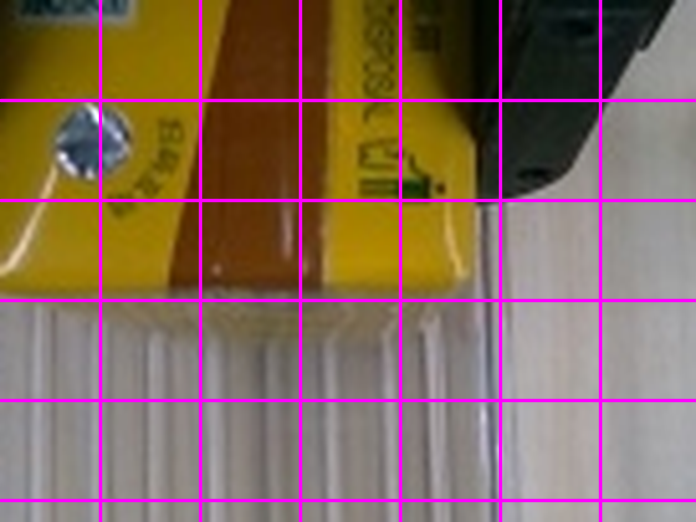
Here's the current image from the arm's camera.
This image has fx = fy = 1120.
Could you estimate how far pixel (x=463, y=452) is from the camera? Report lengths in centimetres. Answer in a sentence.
Pixel (x=463, y=452) sits about 19.9 cm away.
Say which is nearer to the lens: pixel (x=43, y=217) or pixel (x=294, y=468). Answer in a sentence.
It's pixel (x=43, y=217).
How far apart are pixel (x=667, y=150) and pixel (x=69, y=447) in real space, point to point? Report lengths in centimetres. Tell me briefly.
Best guess: 12.0 cm.
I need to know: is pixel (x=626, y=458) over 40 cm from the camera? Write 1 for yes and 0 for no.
0
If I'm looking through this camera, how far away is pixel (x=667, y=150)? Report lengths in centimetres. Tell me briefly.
Approximately 20.3 cm.
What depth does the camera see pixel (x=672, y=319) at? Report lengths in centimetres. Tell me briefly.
Looks like 20.1 cm.
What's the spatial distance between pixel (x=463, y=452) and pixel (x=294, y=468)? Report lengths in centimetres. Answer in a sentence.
The distance is about 3.0 cm.
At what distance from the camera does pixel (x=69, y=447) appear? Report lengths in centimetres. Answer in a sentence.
It's roughly 19.8 cm from the lens.
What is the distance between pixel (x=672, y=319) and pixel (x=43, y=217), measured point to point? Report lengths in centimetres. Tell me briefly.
About 14.4 cm.
